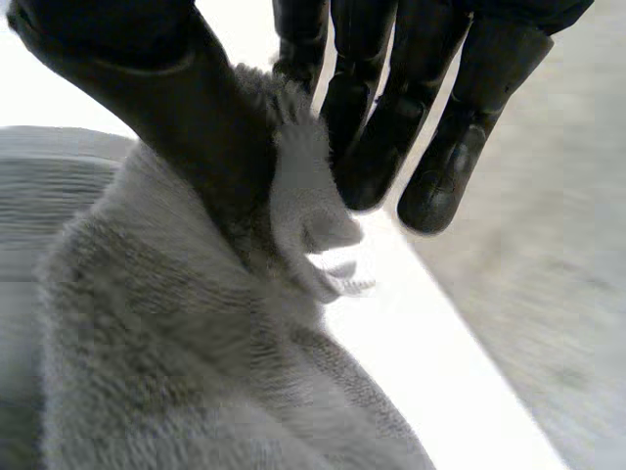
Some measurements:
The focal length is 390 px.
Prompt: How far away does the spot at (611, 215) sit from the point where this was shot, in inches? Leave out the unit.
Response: 18.5

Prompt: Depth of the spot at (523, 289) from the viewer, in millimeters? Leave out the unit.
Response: 517

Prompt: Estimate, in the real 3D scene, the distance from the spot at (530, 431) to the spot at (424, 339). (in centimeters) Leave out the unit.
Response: 19.2

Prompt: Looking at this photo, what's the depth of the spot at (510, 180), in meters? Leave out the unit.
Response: 0.544

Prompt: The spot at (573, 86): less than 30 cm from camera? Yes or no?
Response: No

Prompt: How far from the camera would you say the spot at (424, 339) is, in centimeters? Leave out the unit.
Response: 42.3

